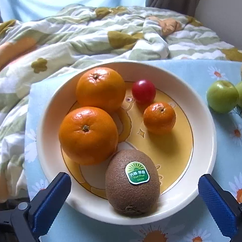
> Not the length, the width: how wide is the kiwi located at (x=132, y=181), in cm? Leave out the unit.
4.6
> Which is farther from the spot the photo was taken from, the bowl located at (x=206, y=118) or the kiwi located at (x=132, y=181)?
bowl
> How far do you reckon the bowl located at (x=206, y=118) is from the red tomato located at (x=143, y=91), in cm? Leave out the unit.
8.4
